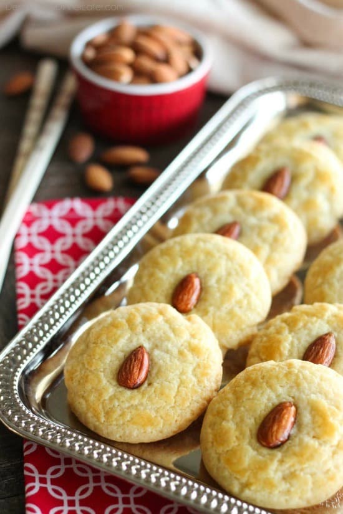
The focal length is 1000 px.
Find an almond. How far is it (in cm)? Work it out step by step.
Position in the image: (125, 156)
Opposite edges: (100, 156), (149, 155)
Span in pixels = sqrt((149 - 100)**2 + (156 - 155)**2) = 49 px
Real span ~ 2.6 cm
Depth = focal length * real span / span in pixels = 1000 * 2.6 / 49 = 53.1 cm
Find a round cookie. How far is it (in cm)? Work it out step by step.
Position in the image: (164, 379)
Opposite edges: (68, 397), (219, 347)
Span in pixels = sqrt((219 - 68)**2 + (397 - 347)**2) = 159 px
Real span ~ 6.4 cm
Depth = focal length * real span / span in pixels = 1000 * 6.4 / 159 = 40.3 cm
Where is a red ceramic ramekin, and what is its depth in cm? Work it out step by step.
Position in the image: (138, 99)
Opposite edges: (78, 80), (199, 108)
Span in pixels = sqrt((199 - 78)**2 + (108 - 80)**2) = 124 px
Real span ~ 6.8 cm
Depth = focal length * real span / span in pixels = 1000 * 6.8 / 124 = 54.8 cm
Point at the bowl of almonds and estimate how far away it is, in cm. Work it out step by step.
Position in the image: (139, 78)
Opposite edges: (72, 65), (205, 89)
Span in pixels = sqrt((205 - 72)**2 + (89 - 65)**2) = 135 px
Real span ~ 7.4 cm
Depth = focal length * real span / span in pixels = 1000 * 7.4 / 135 = 54.8 cm
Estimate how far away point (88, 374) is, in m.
0.405
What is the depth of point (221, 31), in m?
0.586
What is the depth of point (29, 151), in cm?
54.8
